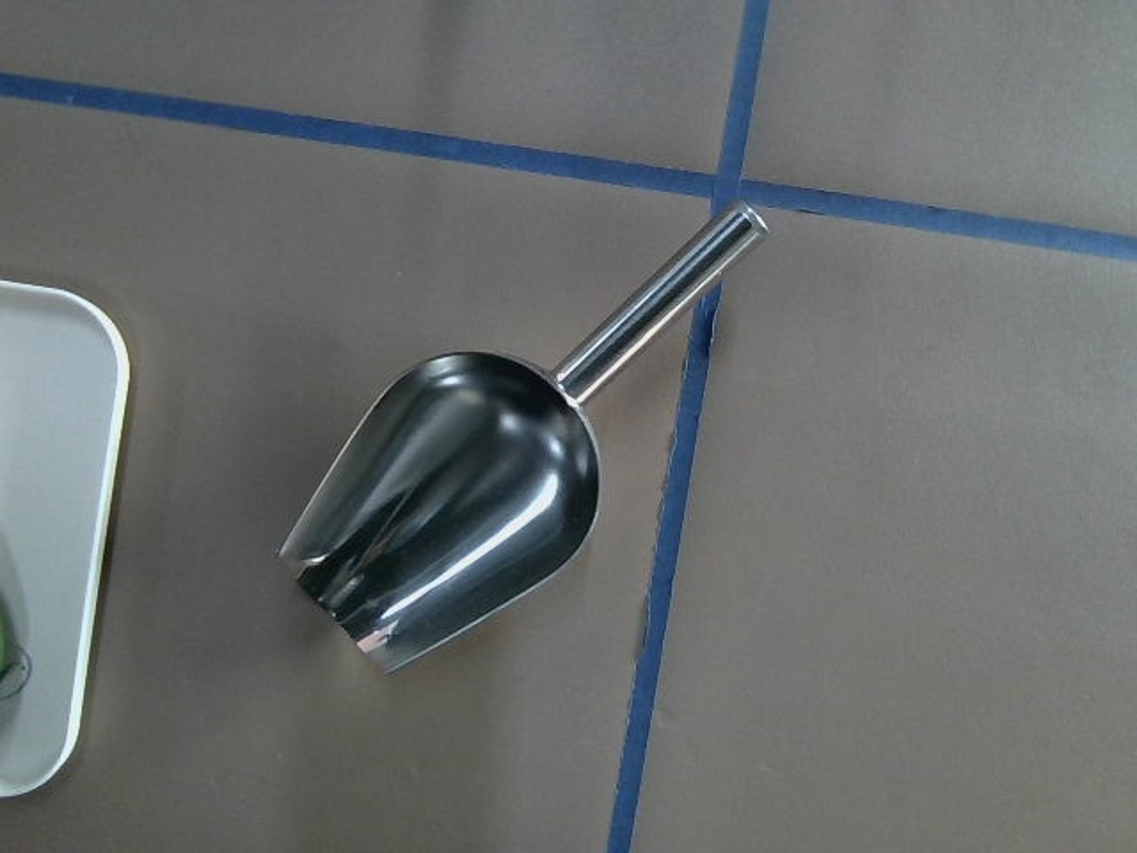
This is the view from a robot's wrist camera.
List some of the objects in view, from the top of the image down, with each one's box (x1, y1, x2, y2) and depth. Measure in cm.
stainless steel scoop: [281, 203, 767, 670], 32.7 cm
white plastic tray: [0, 281, 128, 796], 35.9 cm

